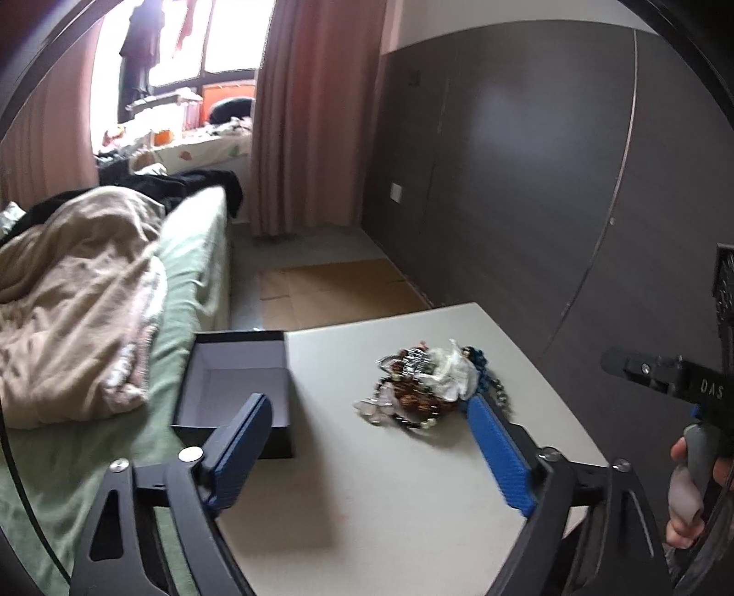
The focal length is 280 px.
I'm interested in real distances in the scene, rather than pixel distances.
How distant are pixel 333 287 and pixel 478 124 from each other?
2.946 feet

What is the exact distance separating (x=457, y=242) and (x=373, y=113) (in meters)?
0.97

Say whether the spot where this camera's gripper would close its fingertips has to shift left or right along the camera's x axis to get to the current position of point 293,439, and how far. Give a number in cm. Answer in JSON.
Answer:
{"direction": "left", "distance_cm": 7.2}

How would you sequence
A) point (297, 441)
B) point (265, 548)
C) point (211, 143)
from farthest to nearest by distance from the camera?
point (211, 143)
point (297, 441)
point (265, 548)

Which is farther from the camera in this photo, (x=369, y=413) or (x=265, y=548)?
(x=369, y=413)

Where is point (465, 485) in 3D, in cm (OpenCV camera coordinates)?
(9.1, 15.7, 22.2)

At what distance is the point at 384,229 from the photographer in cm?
150.4

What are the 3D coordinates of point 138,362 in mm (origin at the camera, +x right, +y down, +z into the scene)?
(-286, 54, 261)

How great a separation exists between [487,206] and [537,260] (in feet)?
0.84

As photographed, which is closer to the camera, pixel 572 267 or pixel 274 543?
pixel 274 543

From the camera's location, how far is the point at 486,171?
2.488ft

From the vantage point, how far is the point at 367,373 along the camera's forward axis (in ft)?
1.06

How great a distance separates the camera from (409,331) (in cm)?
38.7

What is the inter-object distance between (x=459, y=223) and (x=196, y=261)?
841 mm

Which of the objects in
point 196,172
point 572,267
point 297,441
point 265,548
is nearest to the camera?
point 265,548

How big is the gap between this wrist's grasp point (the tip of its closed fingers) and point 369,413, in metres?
0.16

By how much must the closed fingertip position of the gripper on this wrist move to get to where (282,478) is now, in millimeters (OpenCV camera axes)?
(-76, 107, 82)

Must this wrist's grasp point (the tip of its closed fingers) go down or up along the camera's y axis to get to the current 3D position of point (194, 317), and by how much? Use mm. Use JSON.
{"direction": "up", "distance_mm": 38}

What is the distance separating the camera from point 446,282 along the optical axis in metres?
1.07

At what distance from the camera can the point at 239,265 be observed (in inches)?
51.93

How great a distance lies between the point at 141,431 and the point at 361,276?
1195mm

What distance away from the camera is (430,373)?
0.31 meters

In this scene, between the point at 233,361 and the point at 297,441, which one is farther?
the point at 233,361

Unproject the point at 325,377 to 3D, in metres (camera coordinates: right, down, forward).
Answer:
(-0.050, 0.066, 0.311)

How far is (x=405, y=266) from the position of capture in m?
1.35

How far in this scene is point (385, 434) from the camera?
26.3 cm

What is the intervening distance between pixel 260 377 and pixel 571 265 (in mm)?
706
